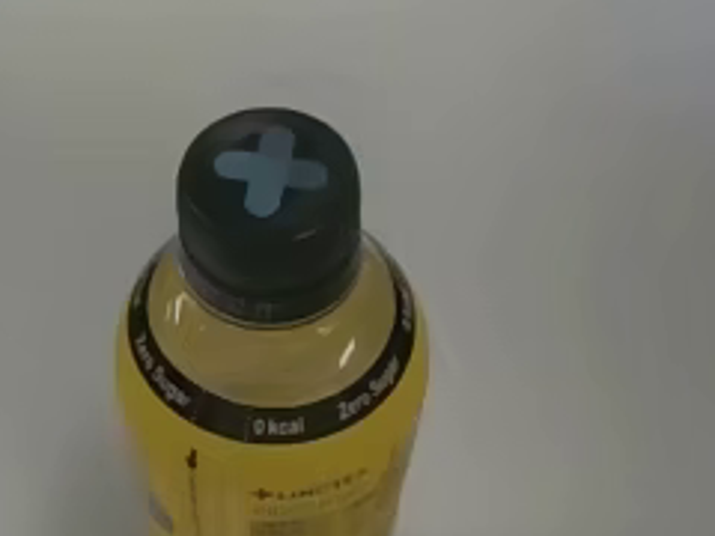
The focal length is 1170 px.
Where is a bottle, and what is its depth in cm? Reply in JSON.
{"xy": [275, 391], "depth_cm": 20.7}
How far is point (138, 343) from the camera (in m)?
0.22
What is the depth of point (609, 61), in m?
0.49
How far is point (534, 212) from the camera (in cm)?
44.2
